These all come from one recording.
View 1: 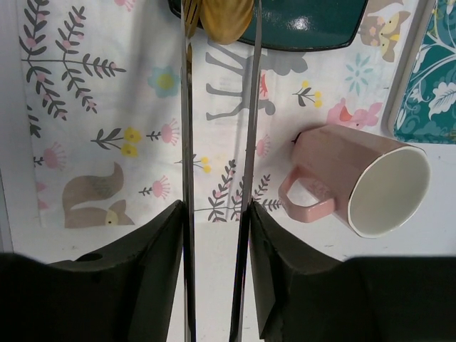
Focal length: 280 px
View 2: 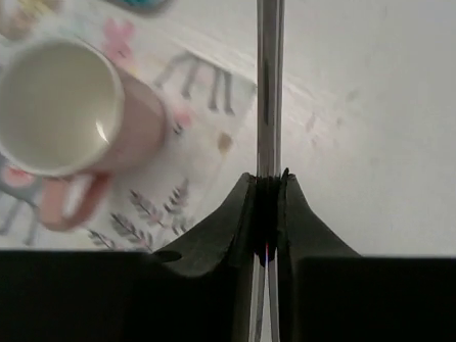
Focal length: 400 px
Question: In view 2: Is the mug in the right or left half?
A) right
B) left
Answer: B

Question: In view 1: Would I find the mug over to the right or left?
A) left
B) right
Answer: B

